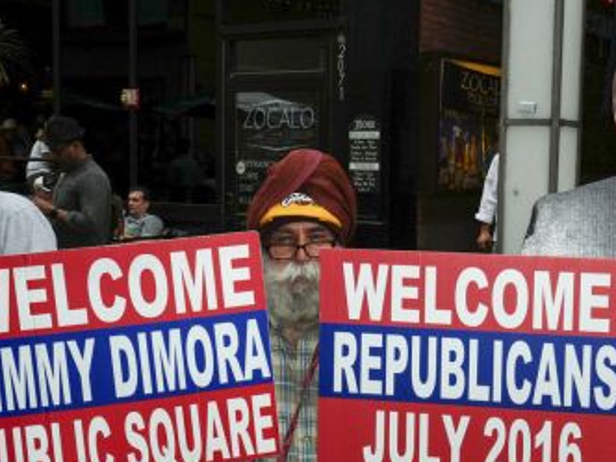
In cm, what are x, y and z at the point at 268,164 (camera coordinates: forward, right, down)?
(878, -38, -65)

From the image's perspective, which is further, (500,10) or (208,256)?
(500,10)

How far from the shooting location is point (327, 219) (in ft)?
7.52

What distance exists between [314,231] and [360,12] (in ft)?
20.4

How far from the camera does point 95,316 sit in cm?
231

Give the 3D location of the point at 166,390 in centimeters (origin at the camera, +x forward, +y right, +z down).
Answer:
(229, -35, 40)

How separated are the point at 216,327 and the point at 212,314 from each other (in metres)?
0.03

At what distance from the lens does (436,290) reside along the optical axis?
2.09 meters

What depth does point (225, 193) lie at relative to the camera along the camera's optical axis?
902cm

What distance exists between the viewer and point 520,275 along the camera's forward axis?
80.2 inches

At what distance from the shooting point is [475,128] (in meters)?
9.02

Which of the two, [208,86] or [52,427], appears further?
[208,86]

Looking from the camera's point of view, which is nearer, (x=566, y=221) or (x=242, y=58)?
(x=566, y=221)

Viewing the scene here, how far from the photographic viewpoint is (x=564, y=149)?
2674 mm

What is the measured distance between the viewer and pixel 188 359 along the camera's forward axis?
2.28m

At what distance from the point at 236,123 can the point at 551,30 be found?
6588 millimetres

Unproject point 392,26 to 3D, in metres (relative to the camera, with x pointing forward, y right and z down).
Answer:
(8.07, 0.77, -1.86)

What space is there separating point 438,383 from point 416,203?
20.4 ft

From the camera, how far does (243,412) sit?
7.36ft

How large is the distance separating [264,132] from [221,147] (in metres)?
0.51

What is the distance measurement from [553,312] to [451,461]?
1.39 feet
